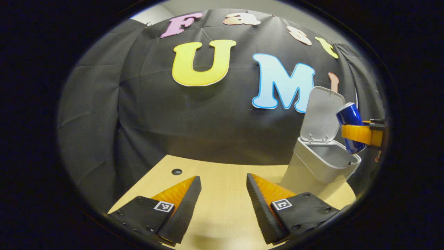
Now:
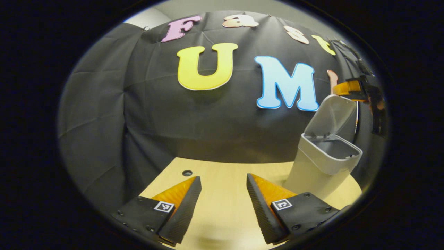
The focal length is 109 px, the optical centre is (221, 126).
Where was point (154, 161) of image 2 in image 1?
[146, 158]
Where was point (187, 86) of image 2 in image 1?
[181, 82]
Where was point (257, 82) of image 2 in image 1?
[254, 81]
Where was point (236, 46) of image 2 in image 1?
[234, 42]
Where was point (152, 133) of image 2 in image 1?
[144, 129]
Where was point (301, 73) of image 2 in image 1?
[301, 73]
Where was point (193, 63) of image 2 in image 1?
[189, 58]
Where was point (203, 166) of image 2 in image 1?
[193, 165]
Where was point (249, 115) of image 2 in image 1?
[244, 114]
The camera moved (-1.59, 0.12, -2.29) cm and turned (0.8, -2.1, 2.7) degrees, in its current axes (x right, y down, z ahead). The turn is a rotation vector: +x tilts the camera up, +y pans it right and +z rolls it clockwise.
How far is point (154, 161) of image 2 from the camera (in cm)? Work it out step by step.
Match in image 1: (146, 158)
Lens distortion: too large to triangulate
Depth by eye ≈ 65.8 cm
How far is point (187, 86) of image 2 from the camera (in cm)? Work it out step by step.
Match in image 1: (181, 82)
Lens distortion: too large to triangulate
Depth by eye ≈ 51.3 cm
